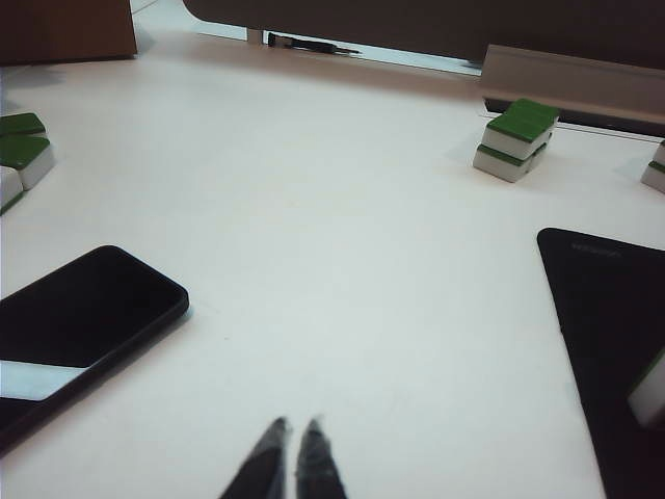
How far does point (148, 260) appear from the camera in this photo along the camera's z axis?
30.0 centimetres

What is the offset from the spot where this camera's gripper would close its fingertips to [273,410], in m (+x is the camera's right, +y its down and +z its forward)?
(-0.023, 0.039, 0.132)

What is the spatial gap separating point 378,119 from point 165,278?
1.093 ft

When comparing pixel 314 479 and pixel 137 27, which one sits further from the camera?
pixel 137 27

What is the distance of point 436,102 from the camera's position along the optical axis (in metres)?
0.583

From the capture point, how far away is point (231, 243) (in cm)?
32.2

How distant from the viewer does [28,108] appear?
445 mm

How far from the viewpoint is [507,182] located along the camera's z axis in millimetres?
442

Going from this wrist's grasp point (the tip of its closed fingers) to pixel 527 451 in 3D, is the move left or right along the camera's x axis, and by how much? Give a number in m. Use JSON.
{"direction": "right", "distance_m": 0.098}

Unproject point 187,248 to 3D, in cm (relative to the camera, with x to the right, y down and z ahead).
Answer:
(-10.2, -0.1, 31.3)

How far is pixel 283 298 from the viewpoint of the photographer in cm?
28.7

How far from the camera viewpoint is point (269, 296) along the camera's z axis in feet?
0.939

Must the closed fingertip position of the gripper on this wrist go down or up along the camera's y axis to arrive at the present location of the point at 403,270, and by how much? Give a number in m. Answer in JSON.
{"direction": "up", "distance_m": 0.024}

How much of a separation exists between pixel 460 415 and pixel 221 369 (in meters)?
0.123

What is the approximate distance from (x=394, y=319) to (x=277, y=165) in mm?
197

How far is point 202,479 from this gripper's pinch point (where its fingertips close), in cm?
12.8

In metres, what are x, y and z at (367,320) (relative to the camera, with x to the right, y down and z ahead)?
(0.015, 0.042, 0.281)

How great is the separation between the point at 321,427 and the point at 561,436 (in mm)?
119

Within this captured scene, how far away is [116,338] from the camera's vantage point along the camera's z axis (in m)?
0.233

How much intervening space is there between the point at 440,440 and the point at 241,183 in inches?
9.90

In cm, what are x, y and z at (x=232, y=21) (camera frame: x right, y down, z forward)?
(-15.3, -32.2, 66.6)

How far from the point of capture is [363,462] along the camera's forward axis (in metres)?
0.212

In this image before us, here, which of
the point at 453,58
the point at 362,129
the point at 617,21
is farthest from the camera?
the point at 453,58

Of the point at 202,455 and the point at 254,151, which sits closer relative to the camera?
the point at 202,455

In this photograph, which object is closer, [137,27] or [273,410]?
[273,410]

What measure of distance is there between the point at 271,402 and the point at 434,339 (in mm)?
102

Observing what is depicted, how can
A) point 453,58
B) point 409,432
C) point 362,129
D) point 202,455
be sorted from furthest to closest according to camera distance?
point 453,58
point 362,129
point 409,432
point 202,455
